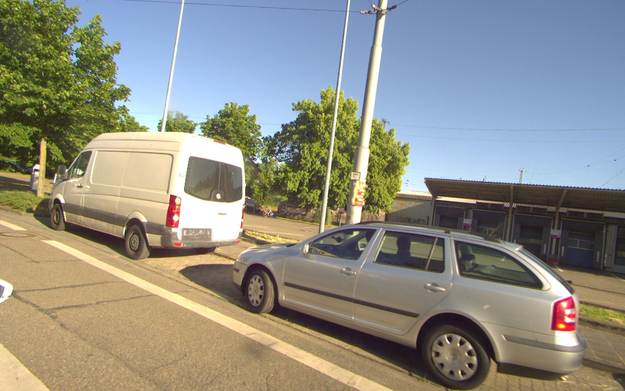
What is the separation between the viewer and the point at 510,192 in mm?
24421

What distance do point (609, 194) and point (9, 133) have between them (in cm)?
3725

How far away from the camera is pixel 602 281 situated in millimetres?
16708

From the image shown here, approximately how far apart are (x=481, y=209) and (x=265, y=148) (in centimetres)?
2209

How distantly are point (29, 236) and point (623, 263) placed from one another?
3225 cm

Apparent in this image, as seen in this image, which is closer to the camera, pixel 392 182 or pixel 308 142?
pixel 308 142

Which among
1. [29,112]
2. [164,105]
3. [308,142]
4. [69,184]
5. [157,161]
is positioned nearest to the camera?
[157,161]

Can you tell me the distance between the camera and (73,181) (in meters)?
8.07

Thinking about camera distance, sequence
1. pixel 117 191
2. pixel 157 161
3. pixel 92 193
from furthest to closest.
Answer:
pixel 92 193 > pixel 117 191 > pixel 157 161

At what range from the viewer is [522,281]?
310 centimetres

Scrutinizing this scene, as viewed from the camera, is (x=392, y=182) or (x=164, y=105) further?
(x=392, y=182)

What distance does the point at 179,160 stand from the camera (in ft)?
20.1

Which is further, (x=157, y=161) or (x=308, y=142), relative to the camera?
(x=308, y=142)

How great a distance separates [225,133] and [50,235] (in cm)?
2900

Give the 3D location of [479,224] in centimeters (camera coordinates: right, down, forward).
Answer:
(1425, 171, 2758)

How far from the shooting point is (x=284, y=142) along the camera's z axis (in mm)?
35897

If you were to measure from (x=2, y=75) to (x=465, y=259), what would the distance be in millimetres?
13480

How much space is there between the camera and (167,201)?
6.11 metres

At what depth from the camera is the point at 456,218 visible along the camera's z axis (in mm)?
28622

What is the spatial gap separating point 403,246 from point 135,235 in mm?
5326

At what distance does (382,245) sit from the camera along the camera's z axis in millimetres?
3801

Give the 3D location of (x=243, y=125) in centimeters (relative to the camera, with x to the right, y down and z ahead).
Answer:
(-775, -828, 3517)

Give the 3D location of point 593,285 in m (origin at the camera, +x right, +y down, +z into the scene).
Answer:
(12.57, 3.51, 14.42)
